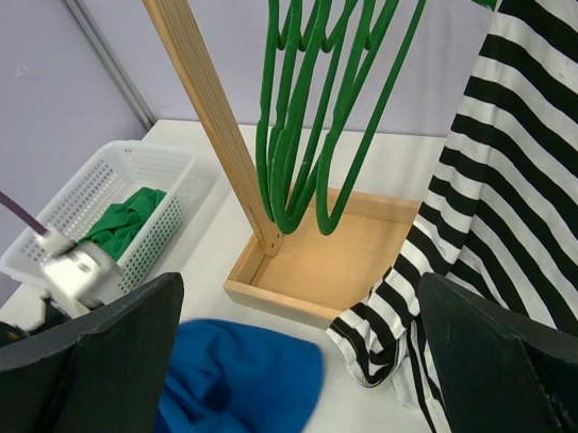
Say the depth of the point at <496, 192>.
(a) 63.3 cm
(b) 45.0 cm
-> b
For this image, determine the depth of the point at <562, 192>.
(a) 17.6 cm
(b) 37.3 cm
(c) 8.3 cm
(d) 79.3 cm
-> b
Measure the shirt at <556, 147> to the point at <225, 343>, straight line.
(a) 31.3 cm
(b) 48.1 cm
-> b
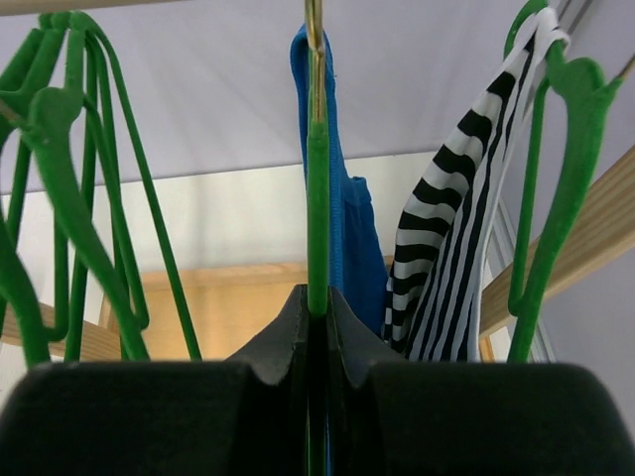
Say the depth of the point at <98, 331>.
(a) 75.7 cm
(b) 52.3 cm
(c) 36.2 cm
-> b
For this image, determine the depth of the point at <119, 357>.
(a) 57.4 cm
(b) 90.2 cm
(c) 223.1 cm
(d) 141.9 cm
-> a
Measure the point at <351, 161> to the point at <391, 108>, straight line.
(a) 61.2 cm
(b) 6.6 cm
(c) 29.1 cm
(d) 13.8 cm
-> d
